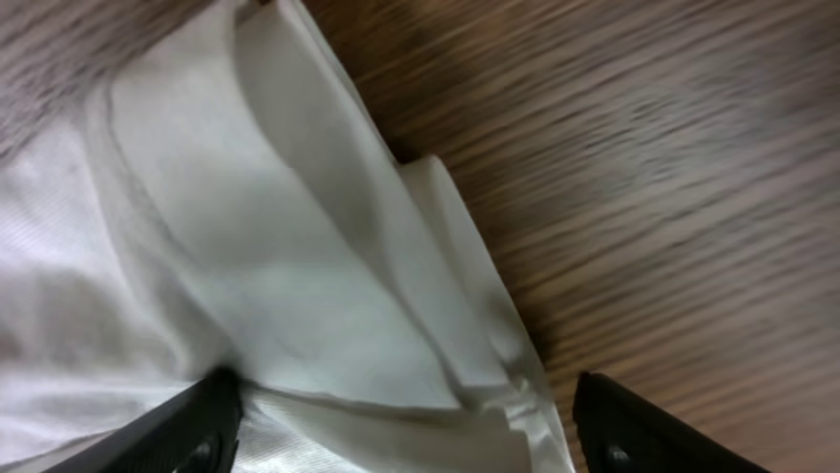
Question: Could you estimate how far the white fabric at 226,237 is from the camera? Measure in centimetres. Round it. Don't use digits.
Answer: Eight centimetres

Question: to point at the white fabric at 226,237 how must the gripper move in left right and up down
Measure in centimetres. Round it. Don't use digits.
Answer: Three centimetres left, four centimetres up

